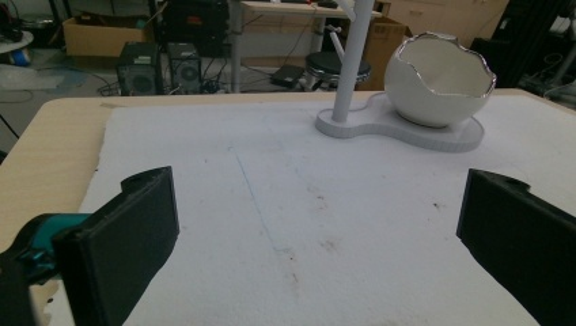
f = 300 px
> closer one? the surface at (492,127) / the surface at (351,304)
surface at (351,304)
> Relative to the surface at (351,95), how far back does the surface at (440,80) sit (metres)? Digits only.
0.070
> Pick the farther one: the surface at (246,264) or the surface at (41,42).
surface at (41,42)
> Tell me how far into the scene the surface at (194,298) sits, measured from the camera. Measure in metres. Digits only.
0.182
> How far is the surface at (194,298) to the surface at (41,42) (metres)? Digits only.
2.894
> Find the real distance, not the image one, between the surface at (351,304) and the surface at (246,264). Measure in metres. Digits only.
0.075
